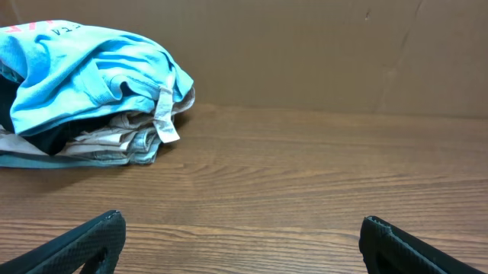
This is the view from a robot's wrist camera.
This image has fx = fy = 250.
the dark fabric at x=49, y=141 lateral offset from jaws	Left: 23 centimeters
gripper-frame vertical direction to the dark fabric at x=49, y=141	Down
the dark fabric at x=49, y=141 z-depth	29 centimeters
